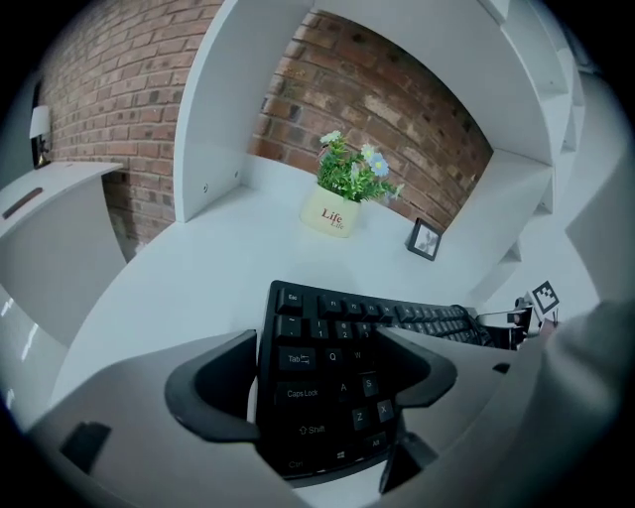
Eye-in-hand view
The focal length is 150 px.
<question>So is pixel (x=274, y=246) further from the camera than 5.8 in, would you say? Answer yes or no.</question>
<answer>Yes.</answer>
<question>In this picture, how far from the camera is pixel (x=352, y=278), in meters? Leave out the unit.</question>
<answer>0.212</answer>
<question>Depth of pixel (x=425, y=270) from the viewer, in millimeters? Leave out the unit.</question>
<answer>367</answer>
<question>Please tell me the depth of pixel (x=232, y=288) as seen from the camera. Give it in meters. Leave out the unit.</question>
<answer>0.129</answer>
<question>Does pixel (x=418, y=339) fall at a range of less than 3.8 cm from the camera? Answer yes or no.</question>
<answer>No.</answer>
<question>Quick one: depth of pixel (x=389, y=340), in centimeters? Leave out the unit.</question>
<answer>8.6</answer>
